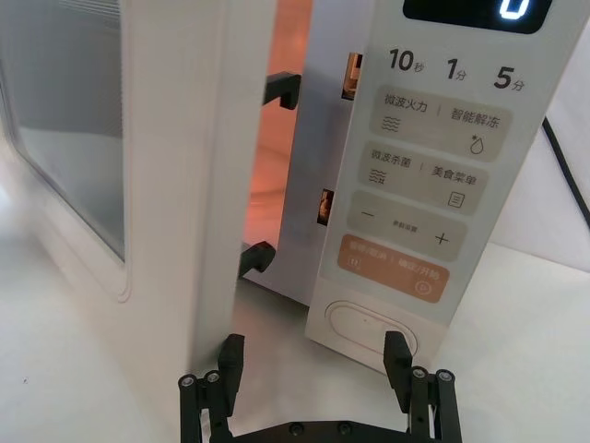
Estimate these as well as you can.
The vector from the spot at column 520, row 400 to the button at column 368, row 328 has a length of 123 millimetres.
The vector from the spot at column 59, row 428 to the spot at column 479, row 132 has a length of 249 millimetres.
The vector from the spot at column 516, row 149 to the spot at column 418, row 269 has a length of 72 millimetres.
The vector from the spot at column 384, row 98 to the spot at column 544, row 43 has a length of 62 millimetres.
From the viewpoint of this photo, the spot at column 516, row 149 is 150 millimetres away.
Relative to the camera, the button at column 368, row 328 sits at a depth of 218 millimetres.
